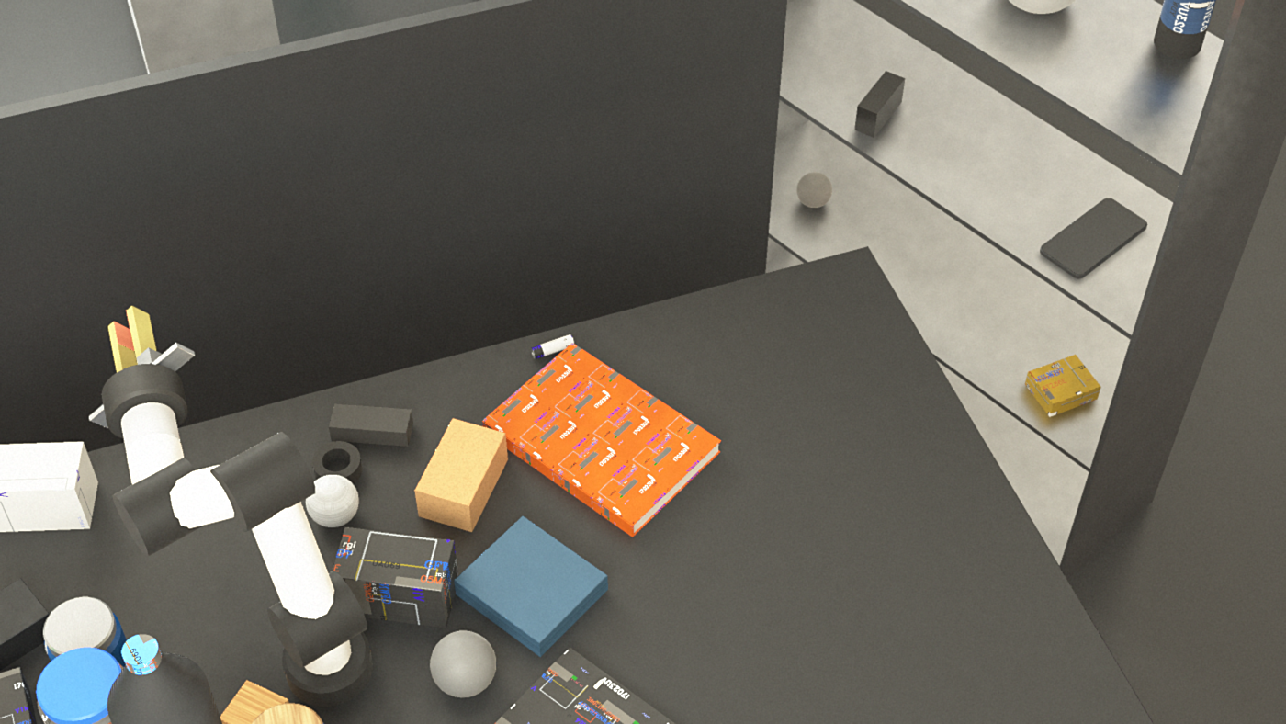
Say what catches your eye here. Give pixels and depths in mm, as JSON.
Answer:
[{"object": "box", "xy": [461, 475], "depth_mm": 2010}]

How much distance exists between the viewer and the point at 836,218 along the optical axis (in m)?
2.962

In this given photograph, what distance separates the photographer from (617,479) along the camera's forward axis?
2.043 m

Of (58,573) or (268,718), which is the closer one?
(268,718)

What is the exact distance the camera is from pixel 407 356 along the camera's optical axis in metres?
2.635

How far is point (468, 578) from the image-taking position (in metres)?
1.950

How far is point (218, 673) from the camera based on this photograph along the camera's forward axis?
1908mm

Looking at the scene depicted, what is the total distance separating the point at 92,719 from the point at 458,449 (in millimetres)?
496

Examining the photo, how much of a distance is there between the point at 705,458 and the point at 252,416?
20.49 inches

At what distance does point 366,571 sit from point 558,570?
0.200 m

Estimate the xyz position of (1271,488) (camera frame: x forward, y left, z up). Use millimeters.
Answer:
(2991, -1012, -203)

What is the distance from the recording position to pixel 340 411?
82.58 inches

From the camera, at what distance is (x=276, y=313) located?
8.144 ft

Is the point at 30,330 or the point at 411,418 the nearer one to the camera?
the point at 411,418

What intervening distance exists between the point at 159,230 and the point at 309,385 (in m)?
0.386

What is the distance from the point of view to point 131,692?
5.193ft

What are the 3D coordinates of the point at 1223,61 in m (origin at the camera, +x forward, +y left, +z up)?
(2.058, -0.643, 0.333)

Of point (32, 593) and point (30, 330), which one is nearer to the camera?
point (32, 593)
